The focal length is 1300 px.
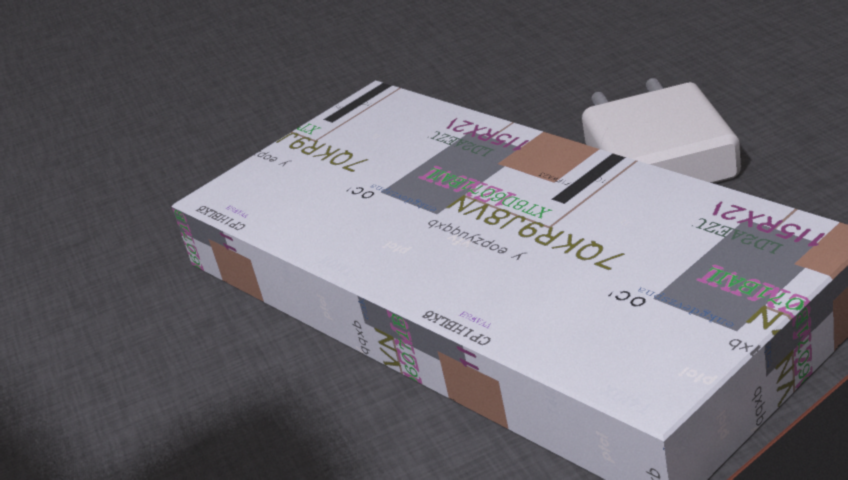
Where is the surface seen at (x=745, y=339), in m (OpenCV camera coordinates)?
(0.074, 0.023, 0.299)

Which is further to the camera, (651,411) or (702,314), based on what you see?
(702,314)

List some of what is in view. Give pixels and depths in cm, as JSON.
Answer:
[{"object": "charger", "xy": [666, 131], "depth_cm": 39.7}]

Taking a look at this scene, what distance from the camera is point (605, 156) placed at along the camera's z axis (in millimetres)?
377

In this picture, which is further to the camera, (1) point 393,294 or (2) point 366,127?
(2) point 366,127

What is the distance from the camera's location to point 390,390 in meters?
0.35

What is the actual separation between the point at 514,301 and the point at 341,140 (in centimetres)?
11.1

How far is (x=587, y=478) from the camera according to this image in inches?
12.02

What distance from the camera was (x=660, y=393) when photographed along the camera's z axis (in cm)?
28.9

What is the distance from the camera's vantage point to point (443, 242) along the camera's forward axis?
0.36 m

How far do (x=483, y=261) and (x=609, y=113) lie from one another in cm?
9.3

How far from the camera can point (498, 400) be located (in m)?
0.32

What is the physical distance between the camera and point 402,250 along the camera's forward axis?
0.36 m

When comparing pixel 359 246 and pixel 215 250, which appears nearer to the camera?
pixel 359 246

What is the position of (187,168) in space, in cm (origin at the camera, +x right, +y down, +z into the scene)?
(-8.5, -2.6, 47.1)

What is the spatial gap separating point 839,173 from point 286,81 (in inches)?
8.77

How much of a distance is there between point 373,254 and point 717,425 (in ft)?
0.36

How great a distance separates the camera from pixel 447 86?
485 millimetres
